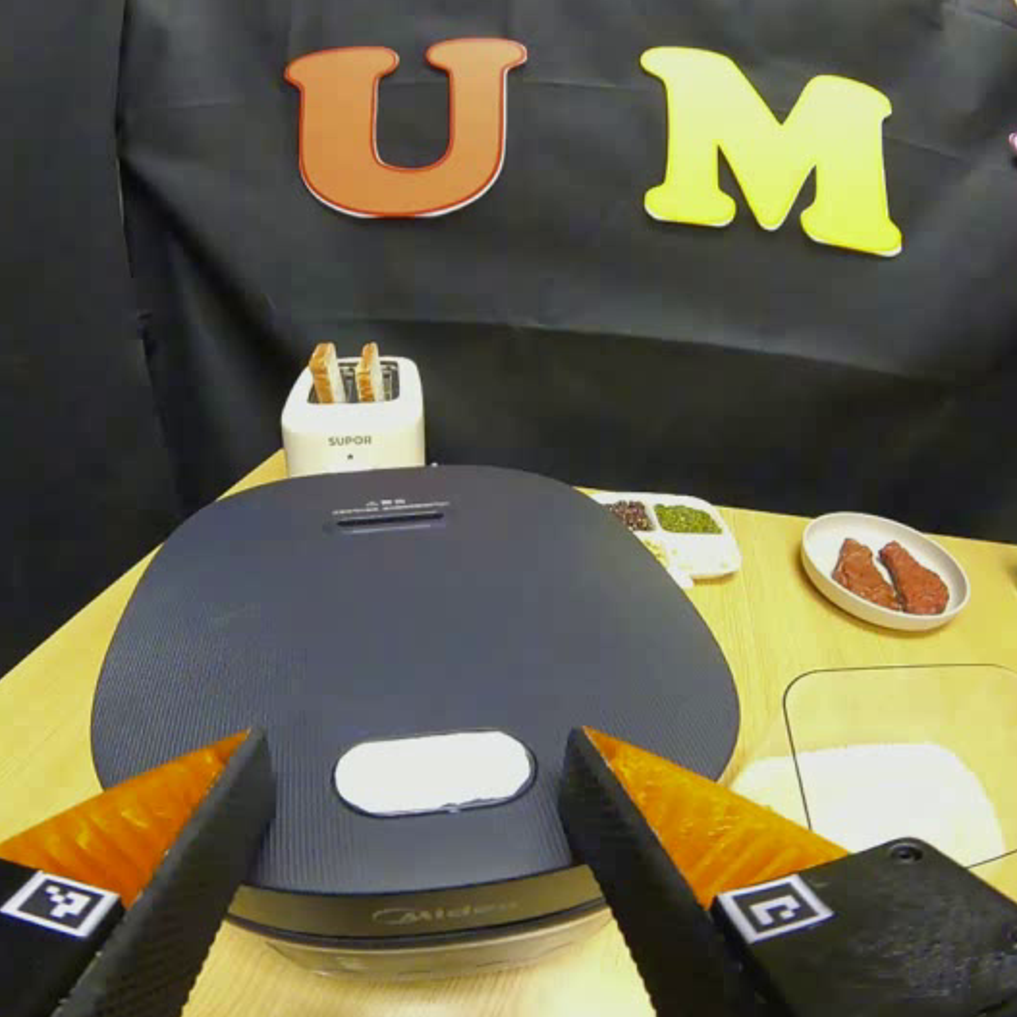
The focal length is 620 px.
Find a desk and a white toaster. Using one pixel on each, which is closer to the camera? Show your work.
Desk: at (22, 745), depth ≈ 31.6 cm
White toaster: at (356, 417), depth ≈ 46.6 cm
Comparison: 31.6 < 46.6
Answer: desk
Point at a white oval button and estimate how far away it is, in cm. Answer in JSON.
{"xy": [437, 772], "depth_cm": 13.9}
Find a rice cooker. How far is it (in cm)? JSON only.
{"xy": [419, 660], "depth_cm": 17.4}
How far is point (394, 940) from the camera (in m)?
0.13
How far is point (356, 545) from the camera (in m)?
0.23
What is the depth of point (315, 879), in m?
0.11
